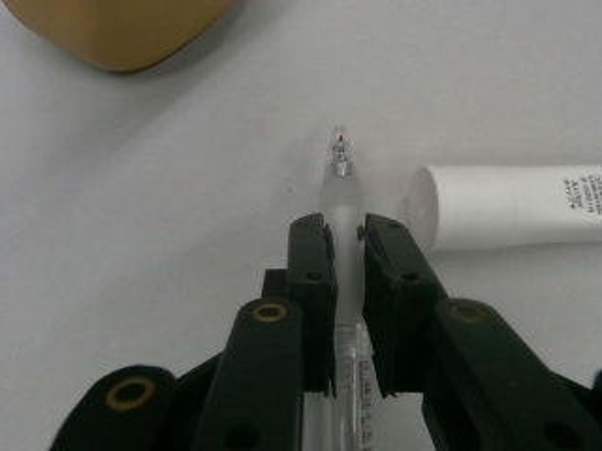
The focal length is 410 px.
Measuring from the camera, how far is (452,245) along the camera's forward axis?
0.111 meters

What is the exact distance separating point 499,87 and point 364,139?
55 millimetres

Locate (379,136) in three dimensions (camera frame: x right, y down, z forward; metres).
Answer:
(0.026, -0.030, 0.137)

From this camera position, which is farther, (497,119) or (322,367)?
(497,119)

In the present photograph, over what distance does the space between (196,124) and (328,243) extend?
2.69 inches

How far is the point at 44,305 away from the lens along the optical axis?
0.382ft

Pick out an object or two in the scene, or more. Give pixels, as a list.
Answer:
- slim frosted clear pen (347, 194)

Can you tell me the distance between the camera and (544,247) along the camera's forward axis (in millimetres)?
128

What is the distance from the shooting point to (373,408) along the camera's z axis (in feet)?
0.321

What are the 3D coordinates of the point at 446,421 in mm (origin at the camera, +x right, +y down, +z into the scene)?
(24, 33, 67)

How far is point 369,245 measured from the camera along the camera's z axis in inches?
3.62

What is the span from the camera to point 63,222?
124 millimetres

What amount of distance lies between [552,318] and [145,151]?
136 millimetres

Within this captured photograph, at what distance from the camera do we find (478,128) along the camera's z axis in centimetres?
13.9

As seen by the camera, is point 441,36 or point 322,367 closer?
point 322,367

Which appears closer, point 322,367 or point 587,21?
point 322,367

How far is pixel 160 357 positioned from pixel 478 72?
142mm

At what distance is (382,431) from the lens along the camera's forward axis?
98 millimetres
